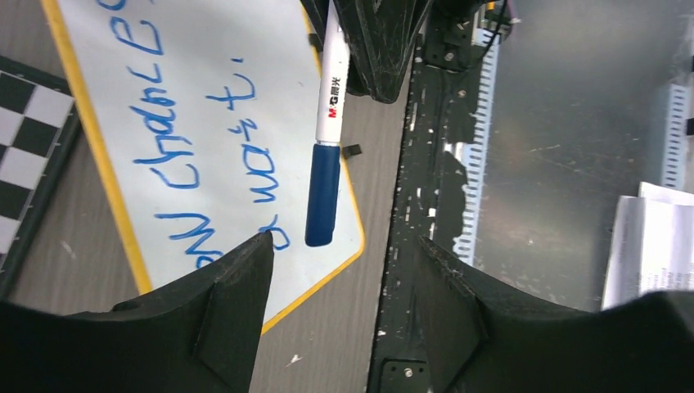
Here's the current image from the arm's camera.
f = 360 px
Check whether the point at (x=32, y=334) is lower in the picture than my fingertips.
yes
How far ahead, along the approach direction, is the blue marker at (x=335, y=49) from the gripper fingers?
4.2 cm
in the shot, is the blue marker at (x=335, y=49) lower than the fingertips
no
